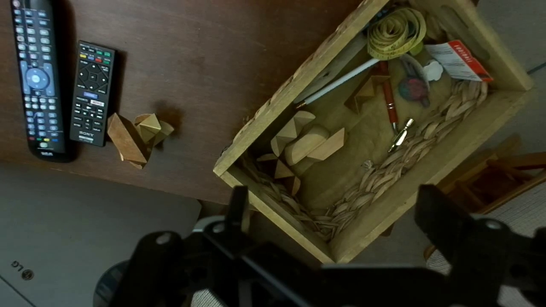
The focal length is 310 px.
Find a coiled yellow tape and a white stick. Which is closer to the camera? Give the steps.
Coiled yellow tape: pixel (397, 34), depth ≈ 36.5 cm
White stick: pixel (341, 80), depth ≈ 40.2 cm
Compare the depths: 36.5 < 40.2
Closer to the camera: coiled yellow tape
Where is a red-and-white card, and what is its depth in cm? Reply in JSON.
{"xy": [460, 59], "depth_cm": 35.7}
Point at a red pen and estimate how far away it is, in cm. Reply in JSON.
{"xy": [389, 100], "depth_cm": 42.4}
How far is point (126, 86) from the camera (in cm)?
41.9
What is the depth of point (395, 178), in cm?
40.7
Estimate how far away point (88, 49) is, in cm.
38.5
